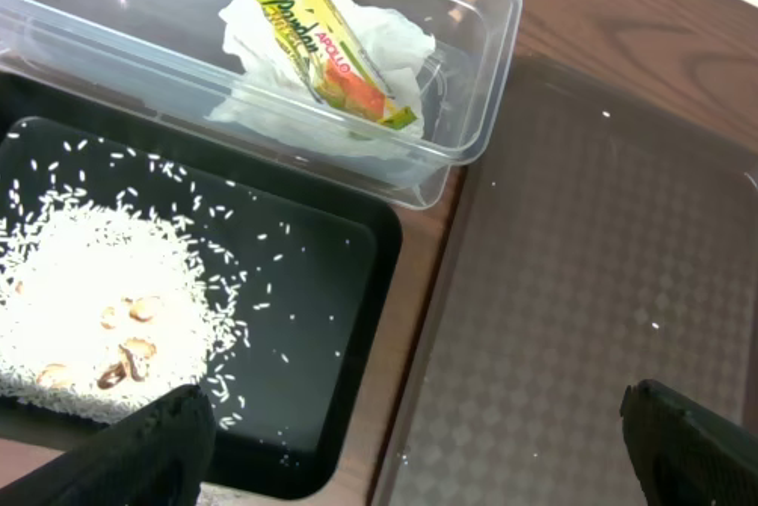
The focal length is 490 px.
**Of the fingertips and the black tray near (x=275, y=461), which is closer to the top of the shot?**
the fingertips

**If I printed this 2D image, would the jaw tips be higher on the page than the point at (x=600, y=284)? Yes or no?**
no

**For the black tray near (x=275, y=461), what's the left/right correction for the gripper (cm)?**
left: 8.8 centimetres

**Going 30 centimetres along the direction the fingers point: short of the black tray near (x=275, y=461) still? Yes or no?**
no

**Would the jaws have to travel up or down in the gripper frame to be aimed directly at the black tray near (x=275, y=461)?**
down

